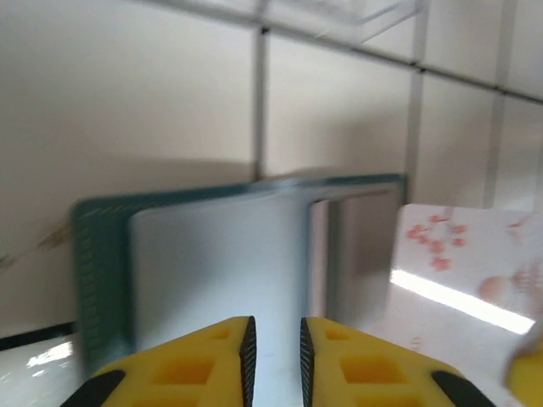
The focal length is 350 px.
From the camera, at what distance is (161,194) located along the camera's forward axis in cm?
11.5

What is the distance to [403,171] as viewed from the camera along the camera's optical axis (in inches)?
7.44

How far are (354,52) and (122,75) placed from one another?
0.102 metres

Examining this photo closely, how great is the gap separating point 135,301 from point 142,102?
63 millimetres

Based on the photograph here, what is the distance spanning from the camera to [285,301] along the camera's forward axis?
0.151 m

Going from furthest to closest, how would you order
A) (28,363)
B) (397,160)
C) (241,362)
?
(397,160) > (28,363) > (241,362)

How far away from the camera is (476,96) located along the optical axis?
224 mm

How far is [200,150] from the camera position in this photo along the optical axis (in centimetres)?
12.1

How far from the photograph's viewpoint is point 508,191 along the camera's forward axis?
27.2 centimetres

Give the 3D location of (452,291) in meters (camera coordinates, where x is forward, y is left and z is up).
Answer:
(0.129, -0.068, -0.033)

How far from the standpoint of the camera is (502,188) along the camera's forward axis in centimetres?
26.3

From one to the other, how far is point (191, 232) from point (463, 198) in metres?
0.190

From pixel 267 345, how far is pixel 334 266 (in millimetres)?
47

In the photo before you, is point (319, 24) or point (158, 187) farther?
point (319, 24)

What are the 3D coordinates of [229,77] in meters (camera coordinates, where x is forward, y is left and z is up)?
(0.124, 0.015, 0.045)

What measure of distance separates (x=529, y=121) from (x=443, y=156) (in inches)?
5.05

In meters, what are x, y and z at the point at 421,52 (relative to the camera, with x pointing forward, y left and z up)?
(0.185, -0.079, 0.080)

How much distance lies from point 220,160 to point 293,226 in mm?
44

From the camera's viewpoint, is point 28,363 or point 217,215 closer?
point 28,363

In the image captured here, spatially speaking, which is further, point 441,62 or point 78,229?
point 441,62

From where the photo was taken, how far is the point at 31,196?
95 millimetres

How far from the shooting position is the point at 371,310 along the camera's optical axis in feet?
0.610

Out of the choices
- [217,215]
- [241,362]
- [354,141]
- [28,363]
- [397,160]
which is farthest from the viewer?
[397,160]
